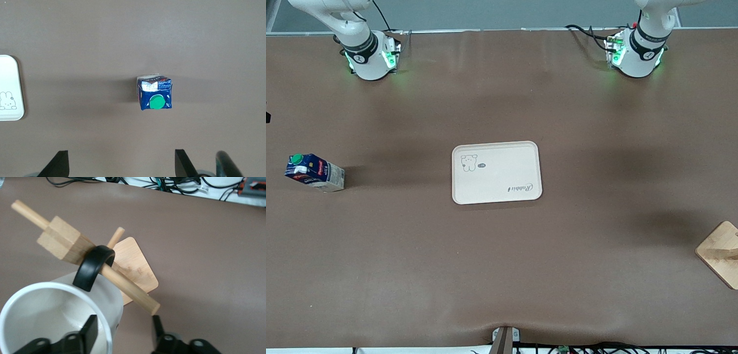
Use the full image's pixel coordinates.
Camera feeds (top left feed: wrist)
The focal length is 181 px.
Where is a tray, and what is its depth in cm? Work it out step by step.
Location: (0, 88)
Endpoints: (4, 54), (4, 120)
Size in pixels = 120 - 54 = 66 px
Physical size ≈ 22.6 cm
Distance = focal length × physical size / size in pixels = 181 × 22.6 / 66 = 62.0 cm
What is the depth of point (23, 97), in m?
0.605
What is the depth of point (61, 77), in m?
0.590
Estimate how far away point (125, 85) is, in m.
0.591
